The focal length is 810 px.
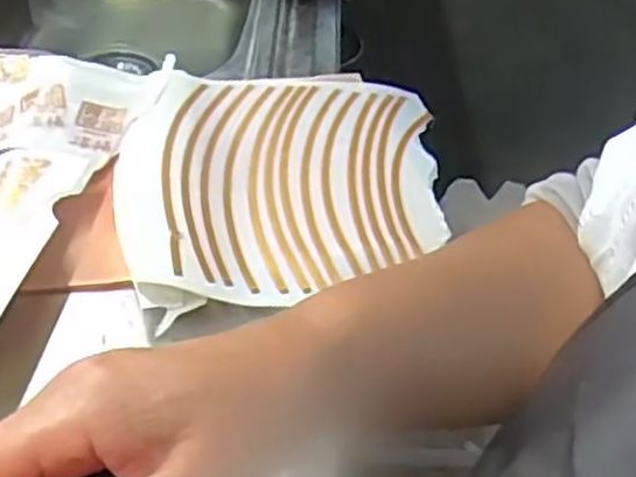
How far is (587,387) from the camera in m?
0.247

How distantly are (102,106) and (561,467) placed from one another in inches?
17.36

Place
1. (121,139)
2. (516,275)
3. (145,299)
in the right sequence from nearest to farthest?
1. (516,275)
2. (145,299)
3. (121,139)

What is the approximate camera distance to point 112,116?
1.904 ft

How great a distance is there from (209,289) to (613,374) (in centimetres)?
24.8

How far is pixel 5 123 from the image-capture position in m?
0.565

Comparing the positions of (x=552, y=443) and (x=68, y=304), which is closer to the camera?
(x=552, y=443)

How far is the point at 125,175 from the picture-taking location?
0.543 m

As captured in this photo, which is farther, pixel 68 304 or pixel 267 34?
pixel 267 34

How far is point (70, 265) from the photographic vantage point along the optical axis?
466mm

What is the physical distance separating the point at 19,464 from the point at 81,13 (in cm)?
82.9

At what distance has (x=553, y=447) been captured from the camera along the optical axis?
25.1 cm

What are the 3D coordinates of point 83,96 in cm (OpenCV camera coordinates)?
(-17.1, -10.4, 58.8)

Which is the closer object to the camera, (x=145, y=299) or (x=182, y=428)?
(x=182, y=428)

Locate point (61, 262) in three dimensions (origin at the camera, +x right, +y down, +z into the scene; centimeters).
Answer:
(-14.8, 1.4, 46.4)

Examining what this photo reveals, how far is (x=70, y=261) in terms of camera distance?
0.468 m

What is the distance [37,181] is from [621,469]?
38.7 centimetres

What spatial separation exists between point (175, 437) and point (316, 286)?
0.242m

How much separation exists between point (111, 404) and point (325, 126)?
385mm

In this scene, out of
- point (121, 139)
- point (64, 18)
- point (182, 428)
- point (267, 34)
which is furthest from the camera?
point (64, 18)

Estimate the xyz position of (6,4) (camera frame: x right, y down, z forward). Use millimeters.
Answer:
(-355, -267, 912)

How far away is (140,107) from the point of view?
586 millimetres

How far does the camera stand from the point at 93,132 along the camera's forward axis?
0.565 m
